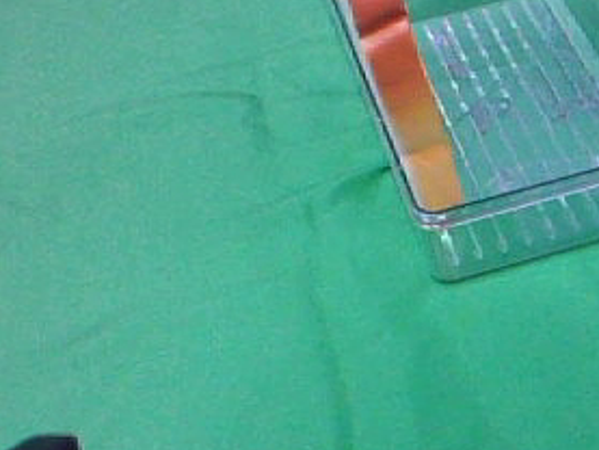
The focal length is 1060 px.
Input: camera distance: pixel (558, 386) less than pixel (522, 81)? True or false?
Output: true
Input: camera distance: pixel (14, 53) less than pixel (373, 3)? True or false?
Output: false
Input: camera distance: pixel (132, 375) less than pixel (24, 68)? True or false?
Output: true
Input: For this image, determine the depth of pixel (258, 81). (Unit: metres) A rough figure will do. Leave out the unit.
Output: 0.55
Input: I need the actual distance from pixel (558, 386) to pixel (258, 81), not the on-screen one. (Unit: metres) A rough figure will do. Leave out the unit.
Output: 0.23
Input: What is the direct line distance between pixel (132, 375) and pixel (14, 53)? (Unit: metres) A rough figure will do. Leave out the unit.
Output: 0.23
